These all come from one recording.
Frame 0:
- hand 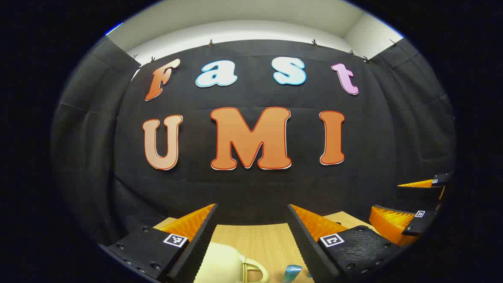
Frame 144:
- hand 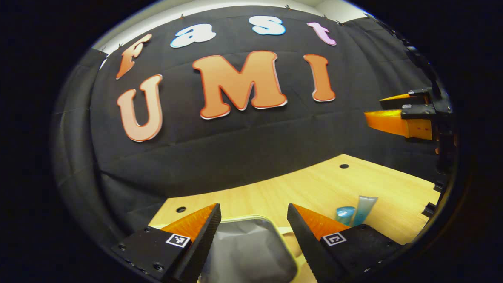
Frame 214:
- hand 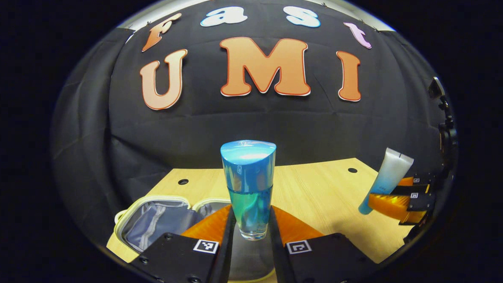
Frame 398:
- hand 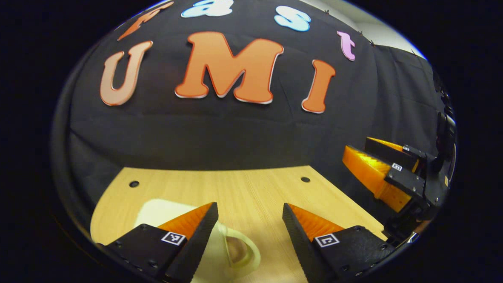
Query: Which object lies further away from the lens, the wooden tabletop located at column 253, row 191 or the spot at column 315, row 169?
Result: The spot at column 315, row 169
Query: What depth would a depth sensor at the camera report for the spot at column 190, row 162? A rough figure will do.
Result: Roughly 61 centimeters
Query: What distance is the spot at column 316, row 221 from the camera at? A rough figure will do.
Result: Roughly 9 centimeters
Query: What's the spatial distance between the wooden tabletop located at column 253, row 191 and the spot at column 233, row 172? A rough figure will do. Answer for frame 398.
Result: Roughly 18 centimeters
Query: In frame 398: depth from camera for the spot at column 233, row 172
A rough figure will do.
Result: Roughly 70 centimeters
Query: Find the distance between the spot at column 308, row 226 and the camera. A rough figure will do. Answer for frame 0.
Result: Roughly 8 centimeters
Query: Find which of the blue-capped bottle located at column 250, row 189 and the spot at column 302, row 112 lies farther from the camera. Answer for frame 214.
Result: The spot at column 302, row 112
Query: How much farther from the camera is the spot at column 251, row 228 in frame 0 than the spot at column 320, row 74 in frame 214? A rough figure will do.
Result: 12 centimeters
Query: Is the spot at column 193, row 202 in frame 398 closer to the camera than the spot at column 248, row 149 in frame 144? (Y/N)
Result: Y
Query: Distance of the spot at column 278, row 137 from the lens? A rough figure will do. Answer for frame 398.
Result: Roughly 66 centimeters
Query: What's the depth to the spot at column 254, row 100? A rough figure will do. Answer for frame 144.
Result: Roughly 57 centimeters
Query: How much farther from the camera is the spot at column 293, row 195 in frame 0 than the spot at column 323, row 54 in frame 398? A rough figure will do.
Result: 18 centimeters
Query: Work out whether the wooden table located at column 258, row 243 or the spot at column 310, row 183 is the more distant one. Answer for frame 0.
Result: The spot at column 310, row 183
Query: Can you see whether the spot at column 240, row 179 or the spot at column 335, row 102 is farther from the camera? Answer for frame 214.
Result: The spot at column 335, row 102
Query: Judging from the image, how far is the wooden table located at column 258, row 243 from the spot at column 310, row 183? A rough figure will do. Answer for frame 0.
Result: Roughly 44 centimeters
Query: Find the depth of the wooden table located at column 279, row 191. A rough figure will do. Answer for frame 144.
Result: Roughly 57 centimeters
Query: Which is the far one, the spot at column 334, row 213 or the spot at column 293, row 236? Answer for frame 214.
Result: The spot at column 334, row 213
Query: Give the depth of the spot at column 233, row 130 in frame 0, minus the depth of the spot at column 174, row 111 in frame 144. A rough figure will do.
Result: 12 centimeters
